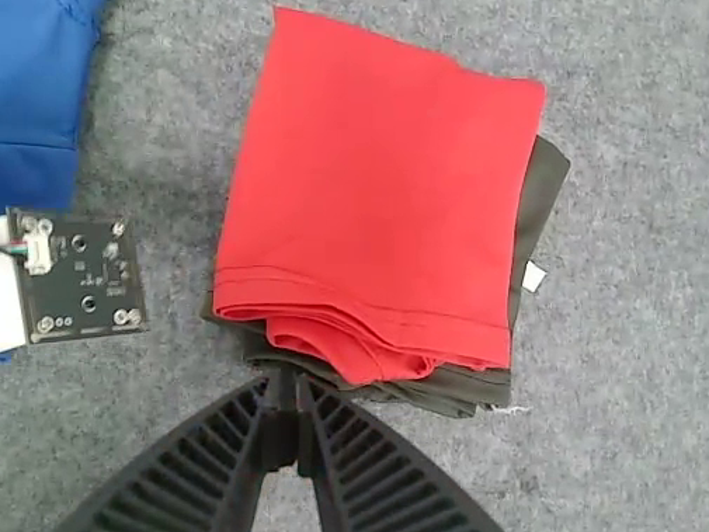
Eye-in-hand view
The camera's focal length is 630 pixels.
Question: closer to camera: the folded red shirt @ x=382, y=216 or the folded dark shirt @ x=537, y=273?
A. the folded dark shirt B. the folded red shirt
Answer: B. the folded red shirt

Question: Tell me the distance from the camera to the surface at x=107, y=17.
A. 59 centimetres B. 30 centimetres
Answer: B. 30 centimetres

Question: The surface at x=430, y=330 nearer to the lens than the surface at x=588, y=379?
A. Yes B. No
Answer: A. Yes

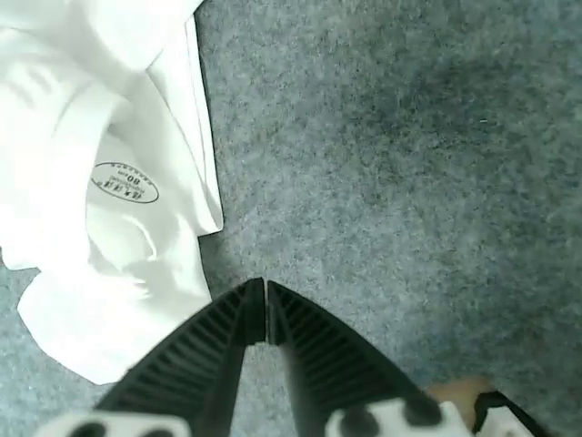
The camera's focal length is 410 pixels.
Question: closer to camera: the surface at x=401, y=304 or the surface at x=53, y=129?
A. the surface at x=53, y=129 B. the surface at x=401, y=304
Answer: A. the surface at x=53, y=129

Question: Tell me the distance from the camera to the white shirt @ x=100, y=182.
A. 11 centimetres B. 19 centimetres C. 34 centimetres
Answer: B. 19 centimetres

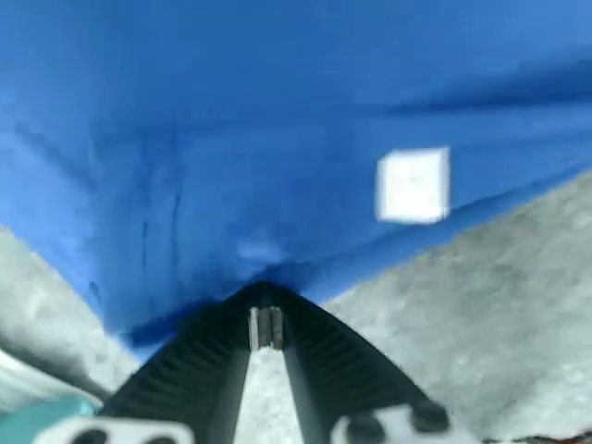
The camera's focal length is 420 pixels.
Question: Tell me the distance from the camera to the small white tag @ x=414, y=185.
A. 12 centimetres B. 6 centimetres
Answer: A. 12 centimetres

